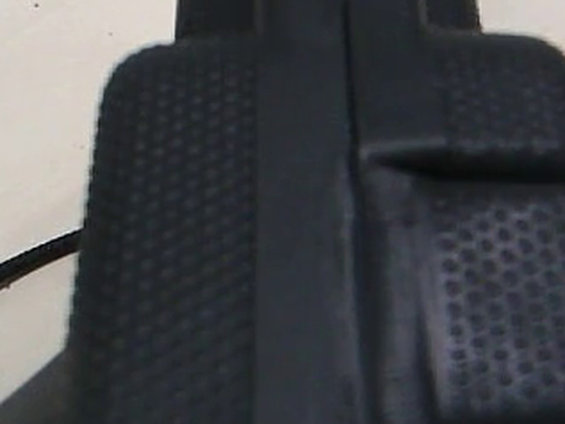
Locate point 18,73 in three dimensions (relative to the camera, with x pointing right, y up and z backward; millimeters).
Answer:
(-120, 63, -412)

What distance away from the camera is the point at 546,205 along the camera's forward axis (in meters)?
0.085

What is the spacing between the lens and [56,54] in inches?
16.40

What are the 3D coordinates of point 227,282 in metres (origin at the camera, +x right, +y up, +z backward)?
(-0.005, -0.007, -0.083)

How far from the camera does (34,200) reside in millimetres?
371

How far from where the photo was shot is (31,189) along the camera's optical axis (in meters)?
0.374

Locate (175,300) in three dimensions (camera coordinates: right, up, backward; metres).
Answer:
(-0.010, -0.008, -0.083)

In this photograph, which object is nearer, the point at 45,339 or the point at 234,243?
the point at 234,243

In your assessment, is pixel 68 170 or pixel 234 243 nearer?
pixel 234 243

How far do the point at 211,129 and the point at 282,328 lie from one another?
0.078 feet

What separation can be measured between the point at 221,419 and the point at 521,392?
26 mm

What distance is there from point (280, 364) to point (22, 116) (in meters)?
0.343

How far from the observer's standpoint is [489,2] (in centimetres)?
40.2

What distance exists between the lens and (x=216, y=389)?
0.078 m

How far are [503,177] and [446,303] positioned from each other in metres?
0.015

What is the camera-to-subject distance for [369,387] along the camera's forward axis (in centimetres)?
7.7

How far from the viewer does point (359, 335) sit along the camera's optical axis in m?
0.080

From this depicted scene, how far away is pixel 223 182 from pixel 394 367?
2.5 cm

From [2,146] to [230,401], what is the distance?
33.5 centimetres

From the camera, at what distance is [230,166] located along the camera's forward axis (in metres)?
0.090
